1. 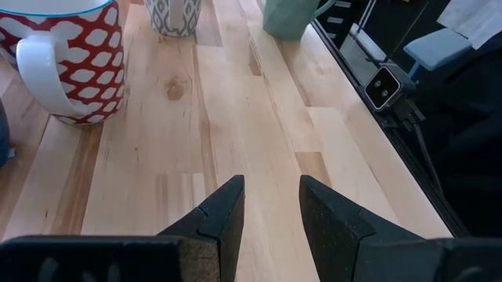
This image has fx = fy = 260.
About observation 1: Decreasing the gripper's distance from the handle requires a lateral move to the left.
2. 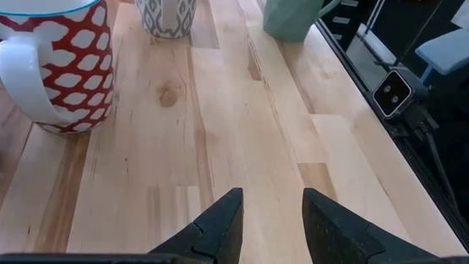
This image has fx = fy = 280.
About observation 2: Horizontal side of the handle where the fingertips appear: right
